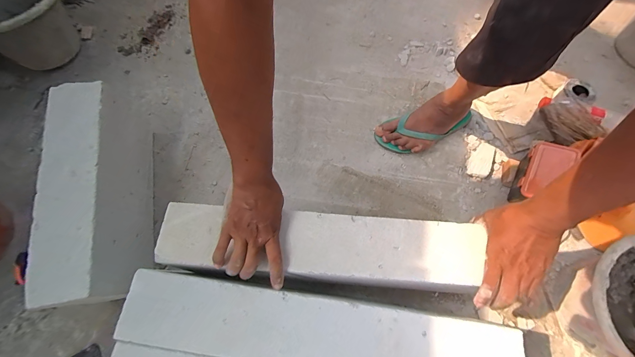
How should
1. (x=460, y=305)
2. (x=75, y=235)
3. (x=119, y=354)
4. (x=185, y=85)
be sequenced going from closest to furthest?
1. (x=119, y=354)
2. (x=75, y=235)
3. (x=460, y=305)
4. (x=185, y=85)

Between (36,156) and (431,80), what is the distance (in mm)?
1132

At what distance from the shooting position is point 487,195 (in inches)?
27.69

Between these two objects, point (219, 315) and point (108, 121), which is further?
point (108, 121)

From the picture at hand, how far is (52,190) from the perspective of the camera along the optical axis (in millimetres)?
494

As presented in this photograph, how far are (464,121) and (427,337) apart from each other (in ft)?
1.85

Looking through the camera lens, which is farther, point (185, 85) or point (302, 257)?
point (185, 85)

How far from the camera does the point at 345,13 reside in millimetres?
935

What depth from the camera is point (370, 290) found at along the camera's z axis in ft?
2.07

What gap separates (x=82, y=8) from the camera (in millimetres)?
944

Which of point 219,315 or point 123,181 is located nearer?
point 219,315

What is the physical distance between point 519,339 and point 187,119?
856mm

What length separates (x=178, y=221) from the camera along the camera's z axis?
475 millimetres

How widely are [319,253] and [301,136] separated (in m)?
0.39

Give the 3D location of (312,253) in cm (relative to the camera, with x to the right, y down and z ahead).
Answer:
(-0.8, 11.9, 44.6)

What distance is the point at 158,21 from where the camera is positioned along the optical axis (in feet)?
3.00

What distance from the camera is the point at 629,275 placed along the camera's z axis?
1.817 feet

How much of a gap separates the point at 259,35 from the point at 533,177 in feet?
2.03

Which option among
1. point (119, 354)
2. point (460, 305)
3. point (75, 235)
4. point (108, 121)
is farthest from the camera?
point (460, 305)

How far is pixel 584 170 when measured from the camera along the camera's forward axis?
0.32 metres

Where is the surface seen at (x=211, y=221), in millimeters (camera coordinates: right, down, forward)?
(-178, 72, 471)

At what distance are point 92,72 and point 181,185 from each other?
1.847 feet

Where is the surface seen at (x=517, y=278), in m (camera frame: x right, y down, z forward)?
(0.294, 0.147, 0.413)
